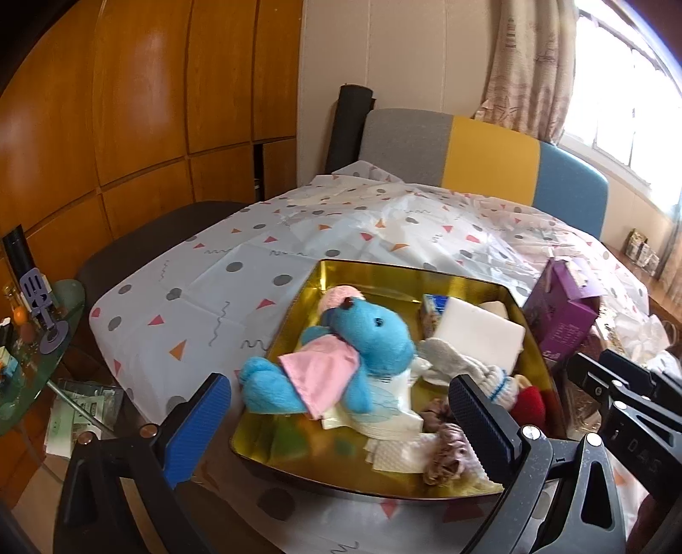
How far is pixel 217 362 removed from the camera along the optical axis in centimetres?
26.9

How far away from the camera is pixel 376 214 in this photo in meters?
0.579

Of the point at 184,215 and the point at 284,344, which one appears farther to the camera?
the point at 184,215

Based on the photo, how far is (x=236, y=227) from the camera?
0.580m

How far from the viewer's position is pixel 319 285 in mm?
364

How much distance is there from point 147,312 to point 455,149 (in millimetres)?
1093

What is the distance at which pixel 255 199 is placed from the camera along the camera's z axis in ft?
4.018

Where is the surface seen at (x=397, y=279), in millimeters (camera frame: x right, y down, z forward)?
(82, -26, 357)

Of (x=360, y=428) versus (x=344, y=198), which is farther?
(x=344, y=198)

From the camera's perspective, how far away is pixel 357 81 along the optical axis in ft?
3.345

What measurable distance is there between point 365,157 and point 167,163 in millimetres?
806

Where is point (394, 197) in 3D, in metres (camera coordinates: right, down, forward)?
(0.141, -0.257, 0.627)

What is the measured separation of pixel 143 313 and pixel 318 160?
1.356 meters

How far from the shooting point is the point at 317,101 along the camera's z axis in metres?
1.172

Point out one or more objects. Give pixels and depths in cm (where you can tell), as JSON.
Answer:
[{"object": "white block", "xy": [482, 337], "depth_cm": 24.3}, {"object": "blue plush toy", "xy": [375, 337], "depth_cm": 19.8}, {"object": "gold tin", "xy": [384, 273], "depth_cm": 35.6}, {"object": "glass side table", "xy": [39, 341]}, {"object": "brownish scrunchie", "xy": [448, 456], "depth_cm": 16.2}, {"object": "patterned cloth", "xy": [239, 264], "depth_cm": 44.0}]

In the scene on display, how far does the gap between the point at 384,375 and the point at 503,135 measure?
106.9 cm

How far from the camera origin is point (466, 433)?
0.086m

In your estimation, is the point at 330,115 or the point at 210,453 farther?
the point at 330,115
